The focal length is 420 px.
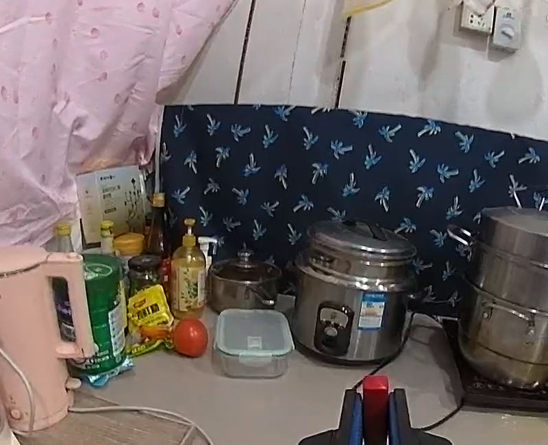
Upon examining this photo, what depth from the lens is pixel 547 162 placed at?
0.892 metres

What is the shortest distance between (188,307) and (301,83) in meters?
0.659

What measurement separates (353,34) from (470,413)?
989 millimetres

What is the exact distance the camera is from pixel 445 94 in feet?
3.430

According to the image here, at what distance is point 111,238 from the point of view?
83.6 cm

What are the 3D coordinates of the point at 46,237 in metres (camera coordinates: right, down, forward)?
(-0.485, 0.012, 0.798)

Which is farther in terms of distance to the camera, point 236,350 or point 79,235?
point 79,235

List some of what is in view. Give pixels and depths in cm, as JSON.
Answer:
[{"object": "steel steamer pot", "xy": [531, 299], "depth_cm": 61.9}, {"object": "pink kettle", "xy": [31, 326], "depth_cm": 50.8}, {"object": "counter", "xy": [264, 415], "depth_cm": 64.9}, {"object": "rice cooker", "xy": [353, 299], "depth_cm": 77.6}]

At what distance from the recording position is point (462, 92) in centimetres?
103.4

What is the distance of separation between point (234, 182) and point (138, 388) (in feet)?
1.982

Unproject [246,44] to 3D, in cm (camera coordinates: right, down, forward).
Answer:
(-10.0, -51.7, 115.1)

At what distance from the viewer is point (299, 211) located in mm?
1098

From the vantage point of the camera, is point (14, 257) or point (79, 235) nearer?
point (14, 257)

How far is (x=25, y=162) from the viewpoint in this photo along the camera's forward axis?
669 mm

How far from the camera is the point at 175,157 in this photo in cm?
115.8

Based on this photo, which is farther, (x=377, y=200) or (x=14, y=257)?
(x=377, y=200)

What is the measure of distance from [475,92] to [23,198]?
109.7cm

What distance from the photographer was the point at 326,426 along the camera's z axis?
62.5 centimetres
